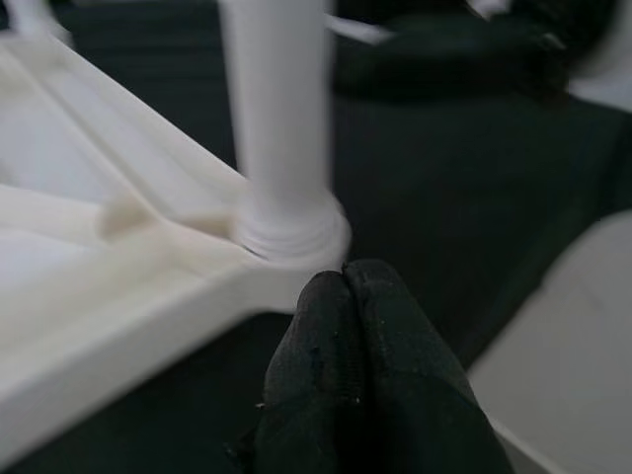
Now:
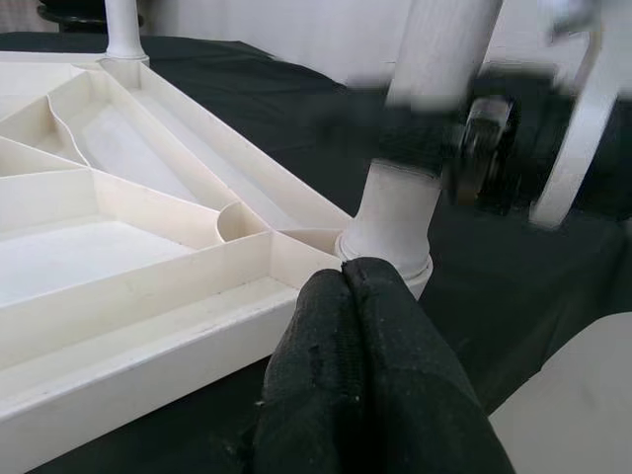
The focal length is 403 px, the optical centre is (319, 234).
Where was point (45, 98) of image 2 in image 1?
out of view
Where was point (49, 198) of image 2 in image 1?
out of view
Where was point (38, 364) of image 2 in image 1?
out of view
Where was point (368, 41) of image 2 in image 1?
out of view
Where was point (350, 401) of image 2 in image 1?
on the gripper
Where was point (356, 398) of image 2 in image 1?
on the gripper
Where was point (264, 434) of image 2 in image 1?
on the gripper
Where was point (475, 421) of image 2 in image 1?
on the gripper
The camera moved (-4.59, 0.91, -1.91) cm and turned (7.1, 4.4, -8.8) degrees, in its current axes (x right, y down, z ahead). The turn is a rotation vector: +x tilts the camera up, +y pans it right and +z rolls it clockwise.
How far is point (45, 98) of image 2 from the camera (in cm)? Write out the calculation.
In image 1: out of view, so can't triangulate
Estimated depth ~ 34.6 cm
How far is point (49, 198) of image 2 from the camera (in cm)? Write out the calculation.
In image 1: out of view, so can't triangulate
Estimated depth ~ 24.9 cm
